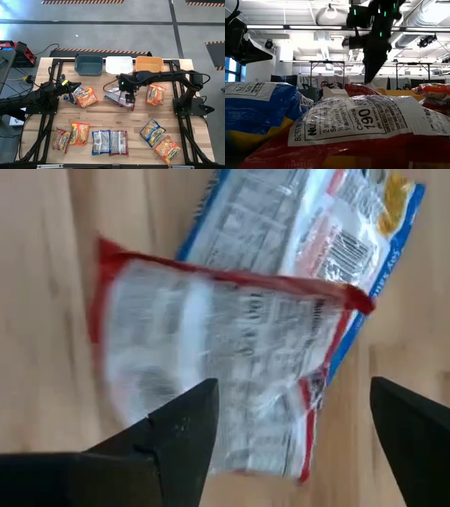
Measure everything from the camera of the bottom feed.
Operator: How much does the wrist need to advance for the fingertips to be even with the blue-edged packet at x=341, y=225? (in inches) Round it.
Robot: roughly 3 in
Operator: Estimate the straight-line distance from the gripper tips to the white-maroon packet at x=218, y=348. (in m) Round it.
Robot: roughly 0.06 m
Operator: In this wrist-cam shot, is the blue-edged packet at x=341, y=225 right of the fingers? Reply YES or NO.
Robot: YES
